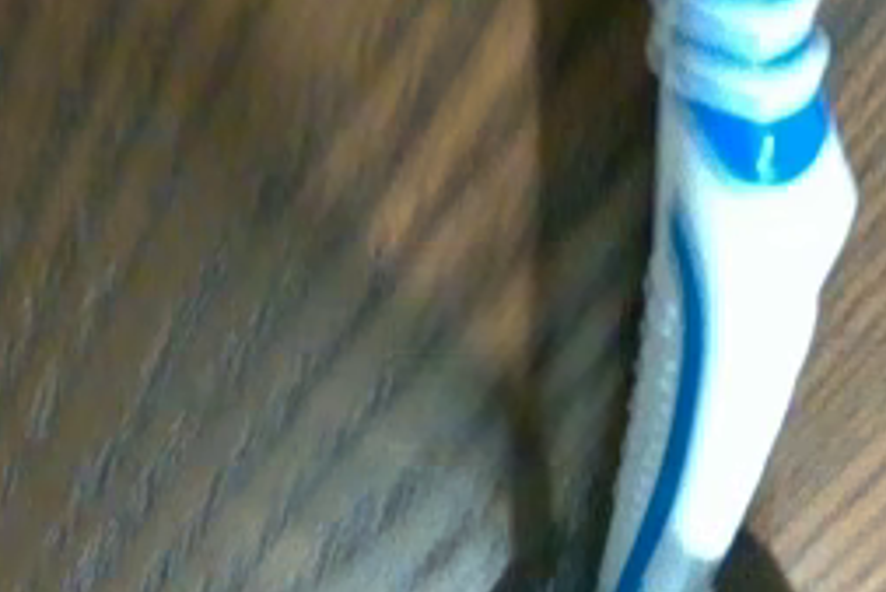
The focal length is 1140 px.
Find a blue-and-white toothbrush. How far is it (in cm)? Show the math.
Location: (754, 180)
Opposite edges: (657, 193), (852, 215)
Size in the image = sqrt((852 - 657)^2 + (215 - 193)^2) = 196 px
Real size ≈ 1.2 cm
Distance = focal length * real size / size in the image = 1140 * 1.2 / 196 = 7.0 cm
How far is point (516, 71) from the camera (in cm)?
7.0
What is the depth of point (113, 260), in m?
0.08
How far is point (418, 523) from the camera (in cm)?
9.1
